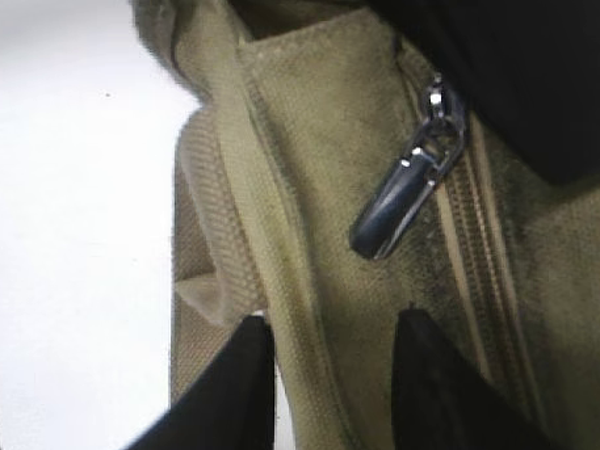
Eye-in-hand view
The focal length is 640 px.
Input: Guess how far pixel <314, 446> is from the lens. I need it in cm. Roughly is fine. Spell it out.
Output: thirteen centimetres
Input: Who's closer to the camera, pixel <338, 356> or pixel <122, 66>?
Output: pixel <338, 356>
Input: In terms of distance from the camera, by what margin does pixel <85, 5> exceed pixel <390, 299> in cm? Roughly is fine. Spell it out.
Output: twenty-two centimetres
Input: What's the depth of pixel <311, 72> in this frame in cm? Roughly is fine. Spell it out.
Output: fourteen centimetres
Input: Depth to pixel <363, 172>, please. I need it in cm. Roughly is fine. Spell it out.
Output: thirteen centimetres
